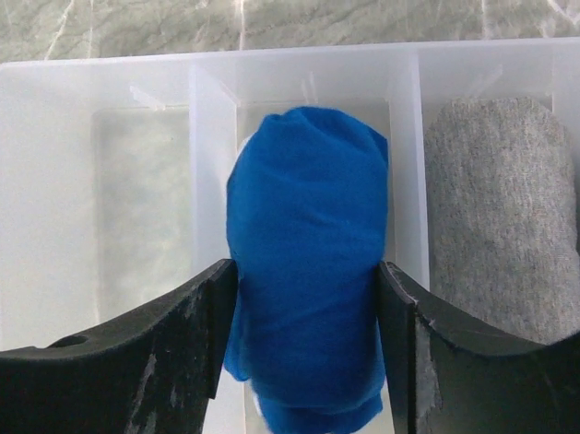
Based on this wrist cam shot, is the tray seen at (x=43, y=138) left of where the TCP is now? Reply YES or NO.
YES
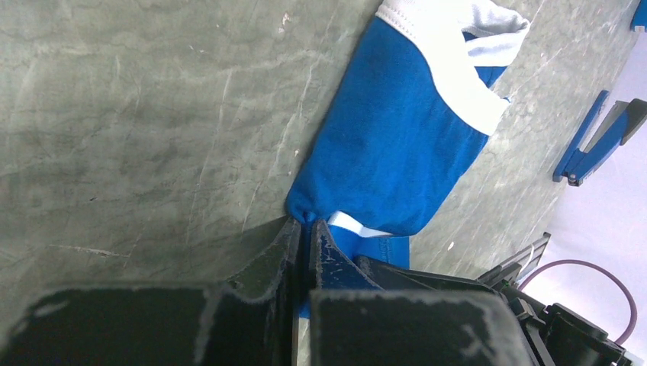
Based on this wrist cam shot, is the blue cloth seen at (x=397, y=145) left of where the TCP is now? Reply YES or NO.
NO
